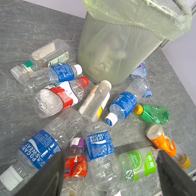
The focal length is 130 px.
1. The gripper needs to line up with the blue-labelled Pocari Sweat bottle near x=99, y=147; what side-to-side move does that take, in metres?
left by 0.016 metres
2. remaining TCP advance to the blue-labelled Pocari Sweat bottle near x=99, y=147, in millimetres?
~134 millimetres
